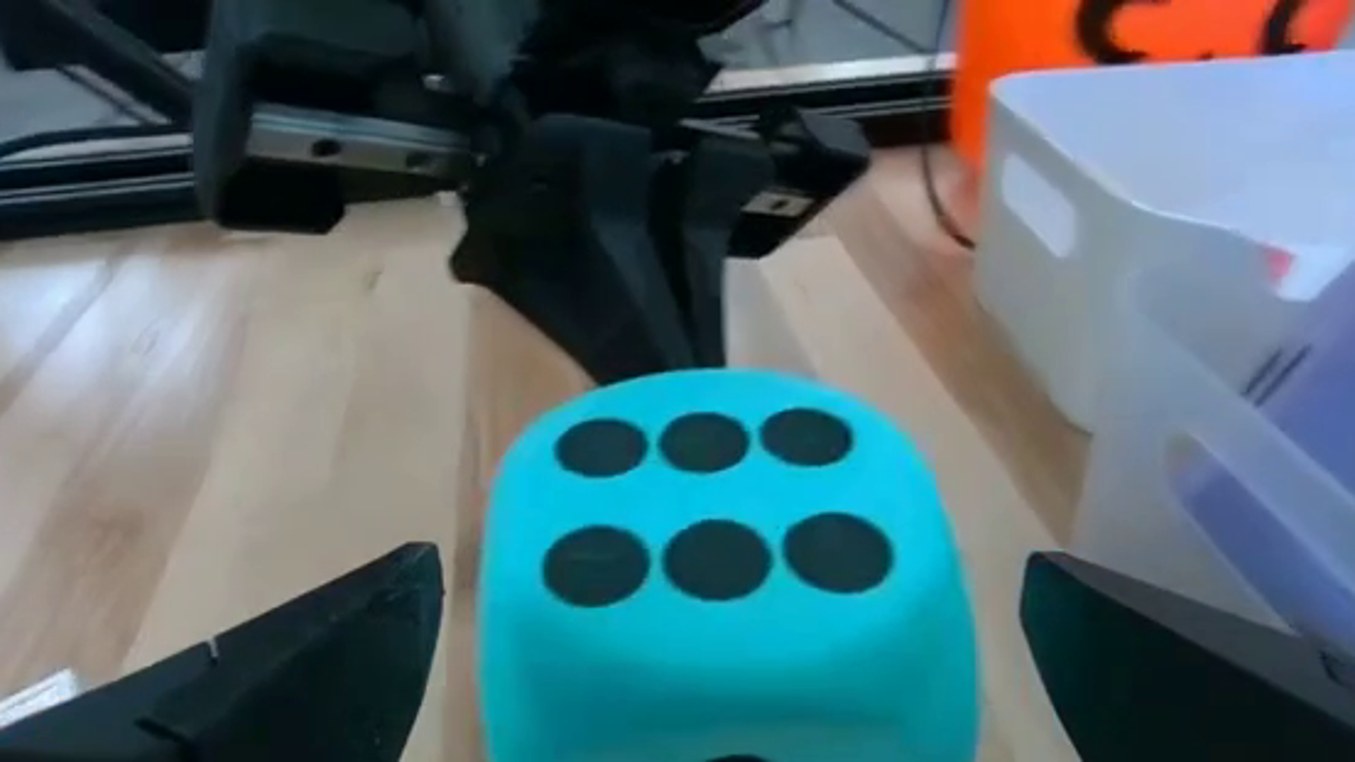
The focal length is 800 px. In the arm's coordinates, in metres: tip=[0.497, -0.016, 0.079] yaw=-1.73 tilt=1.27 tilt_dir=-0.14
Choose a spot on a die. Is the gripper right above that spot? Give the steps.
Die: pixel (728, 660)
Spot straight below the gripper: (740, 620)
Gap right in the image ≈ -0.002 m
Gap up in the image ≈ -0.005 m
Image right, in the arm's axes = (cos(yaw), sin(yaw)) = (cos(-1.73), sin(-1.73)) = (-0.159, -0.987)
Image up, in the arm's axes = (-sin(yaw), cos(yaw)) = (0.987, -0.159)
Move = gap right × image right + gap up × image up = -0.002 × (-0.159, -0.987) + (-0.005) × (0.987, -0.159) = (-0.005, 0.003) m
Goal = tip + move = (0.497, -0.016) + (-0.005, 0.003) = (0.492, -0.013) m
Length of the move = √((-0.005)² + 0.003²) = 0.006 m
Lined up (within 0.02 m)? 0.006 < 0.02, so yes
